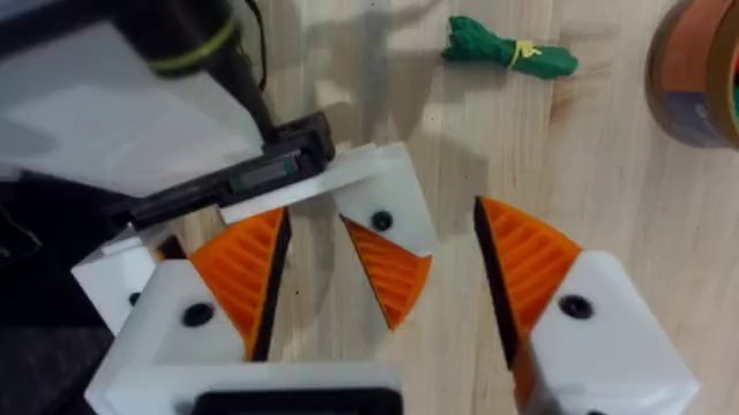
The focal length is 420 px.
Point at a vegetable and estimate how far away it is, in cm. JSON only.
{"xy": [507, 52], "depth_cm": 32.7}
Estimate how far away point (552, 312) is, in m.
0.122
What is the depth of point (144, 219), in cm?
19.0
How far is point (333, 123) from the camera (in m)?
0.363
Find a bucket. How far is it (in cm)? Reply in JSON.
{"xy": [699, 69], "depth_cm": 28.4}
